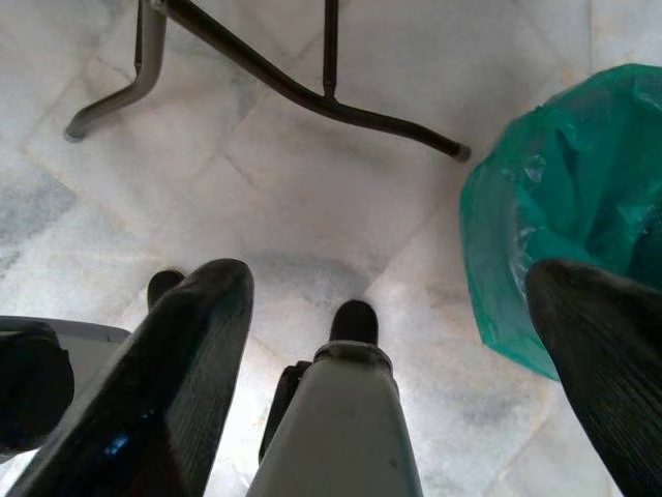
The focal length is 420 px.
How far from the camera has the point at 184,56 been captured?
68.5 cm

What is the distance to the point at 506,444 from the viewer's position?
2.027ft

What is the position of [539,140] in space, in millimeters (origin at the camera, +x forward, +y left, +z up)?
(374, -185, 93)

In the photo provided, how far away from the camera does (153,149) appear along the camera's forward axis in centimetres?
67.5

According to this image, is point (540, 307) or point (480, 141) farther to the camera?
point (480, 141)

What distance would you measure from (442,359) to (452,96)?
1.339 ft

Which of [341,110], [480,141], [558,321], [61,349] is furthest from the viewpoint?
[480,141]

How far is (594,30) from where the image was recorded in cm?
67.0

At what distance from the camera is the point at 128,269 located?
2.173 feet

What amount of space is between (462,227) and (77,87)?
2.175 ft

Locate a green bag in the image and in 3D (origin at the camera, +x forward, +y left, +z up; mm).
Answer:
(559, 207), at (381, -207, 34)

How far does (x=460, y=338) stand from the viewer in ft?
2.060

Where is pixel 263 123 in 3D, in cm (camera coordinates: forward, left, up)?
(66.7, 11.0, 19.2)

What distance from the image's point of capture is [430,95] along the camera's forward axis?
661 mm

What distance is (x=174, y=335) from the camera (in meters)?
0.065

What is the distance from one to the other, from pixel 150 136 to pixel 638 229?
0.711 m

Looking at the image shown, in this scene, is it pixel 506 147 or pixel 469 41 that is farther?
pixel 469 41

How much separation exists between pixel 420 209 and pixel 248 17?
16.66 inches
